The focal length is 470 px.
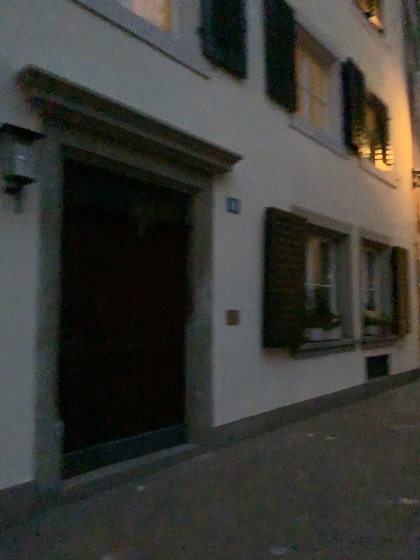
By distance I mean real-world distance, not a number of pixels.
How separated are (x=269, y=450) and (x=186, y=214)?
2.30 meters

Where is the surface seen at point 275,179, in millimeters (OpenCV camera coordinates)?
(710, -1010, 4977)

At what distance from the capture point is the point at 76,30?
10.9 ft

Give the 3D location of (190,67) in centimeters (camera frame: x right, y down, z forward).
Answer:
(-17, -188, 425)

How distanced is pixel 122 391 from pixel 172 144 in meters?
2.07

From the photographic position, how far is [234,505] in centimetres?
314

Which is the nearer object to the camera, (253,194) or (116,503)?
(116,503)

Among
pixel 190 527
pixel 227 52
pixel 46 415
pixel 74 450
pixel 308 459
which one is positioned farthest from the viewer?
pixel 227 52

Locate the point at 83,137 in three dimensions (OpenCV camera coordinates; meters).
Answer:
(-0.89, -0.96, 3.30)

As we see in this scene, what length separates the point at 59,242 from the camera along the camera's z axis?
10.7 ft

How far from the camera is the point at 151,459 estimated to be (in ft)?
12.4

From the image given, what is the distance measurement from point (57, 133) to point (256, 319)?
8.52ft

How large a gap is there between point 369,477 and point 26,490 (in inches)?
99.8

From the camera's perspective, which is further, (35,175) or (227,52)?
(227,52)

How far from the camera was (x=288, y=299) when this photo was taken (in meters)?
4.88

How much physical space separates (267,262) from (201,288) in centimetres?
89

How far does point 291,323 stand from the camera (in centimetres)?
488

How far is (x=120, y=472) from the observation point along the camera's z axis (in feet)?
11.6

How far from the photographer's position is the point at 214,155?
4293mm

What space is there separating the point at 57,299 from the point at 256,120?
2890mm

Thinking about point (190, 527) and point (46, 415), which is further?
point (46, 415)

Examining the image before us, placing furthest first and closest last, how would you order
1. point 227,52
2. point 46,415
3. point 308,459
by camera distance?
1. point 227,52
2. point 308,459
3. point 46,415

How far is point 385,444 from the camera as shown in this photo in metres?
4.55
